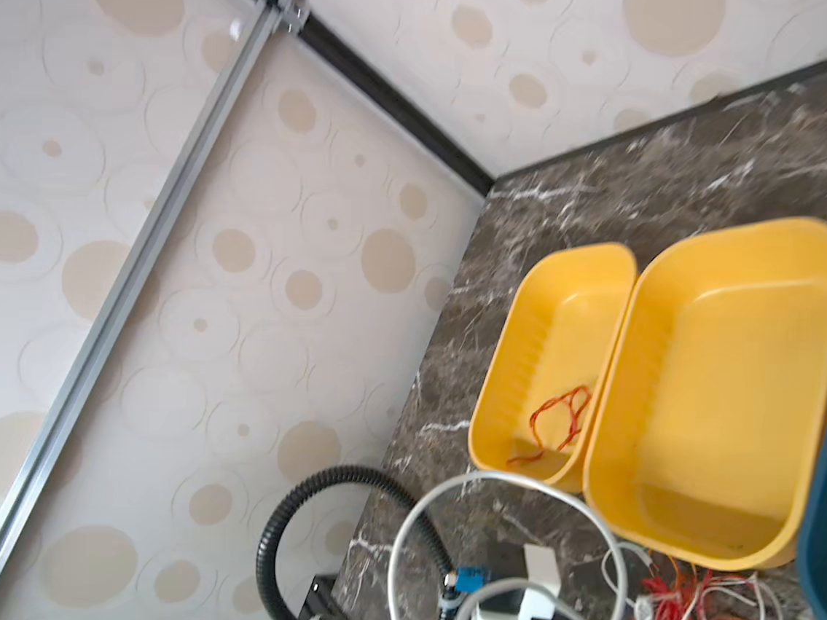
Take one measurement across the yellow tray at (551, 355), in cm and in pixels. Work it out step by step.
Physical size ~ 24.3 cm
Opposite edges: (521, 473), (580, 248)
Apparent size = sqrt((580 - 521)**2 + (473 - 248)**2) = 233 px
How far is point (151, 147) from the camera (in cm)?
64.6
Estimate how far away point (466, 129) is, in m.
0.829
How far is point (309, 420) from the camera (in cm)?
80.1
